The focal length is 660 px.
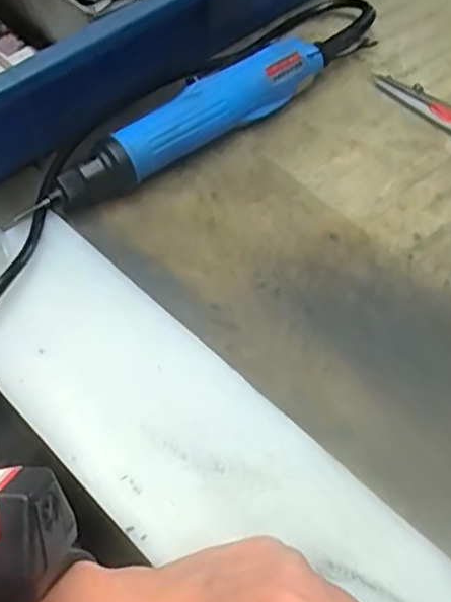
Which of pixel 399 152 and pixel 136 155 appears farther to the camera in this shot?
pixel 399 152

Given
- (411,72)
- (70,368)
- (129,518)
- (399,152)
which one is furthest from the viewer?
(411,72)

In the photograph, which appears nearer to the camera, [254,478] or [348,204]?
[254,478]

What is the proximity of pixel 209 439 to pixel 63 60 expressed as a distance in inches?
9.09

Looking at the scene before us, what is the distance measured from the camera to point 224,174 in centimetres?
42.7

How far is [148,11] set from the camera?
397 millimetres

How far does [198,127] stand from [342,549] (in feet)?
0.872

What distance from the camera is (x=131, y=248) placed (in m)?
0.386

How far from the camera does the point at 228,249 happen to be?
39.5cm

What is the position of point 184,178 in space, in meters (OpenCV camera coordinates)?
(-0.026, -0.079, 0.424)

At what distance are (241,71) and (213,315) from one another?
0.173 metres

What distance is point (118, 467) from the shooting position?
0.309 m

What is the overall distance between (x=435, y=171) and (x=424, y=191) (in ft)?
0.065

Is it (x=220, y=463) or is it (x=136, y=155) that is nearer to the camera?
(x=220, y=463)

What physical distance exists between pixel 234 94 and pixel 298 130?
53 mm

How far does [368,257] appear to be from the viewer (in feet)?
1.292

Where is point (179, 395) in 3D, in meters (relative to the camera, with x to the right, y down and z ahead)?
(-0.023, 0.048, 0.328)

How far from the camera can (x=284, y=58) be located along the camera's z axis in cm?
43.7

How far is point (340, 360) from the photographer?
35.4 centimetres

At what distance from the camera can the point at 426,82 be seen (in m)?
0.479

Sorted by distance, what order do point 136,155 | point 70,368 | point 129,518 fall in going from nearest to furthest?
point 129,518
point 70,368
point 136,155

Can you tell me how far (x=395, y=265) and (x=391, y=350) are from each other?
0.190 ft

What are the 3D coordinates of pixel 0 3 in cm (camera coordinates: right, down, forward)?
(-16.8, -22.2, 48.4)
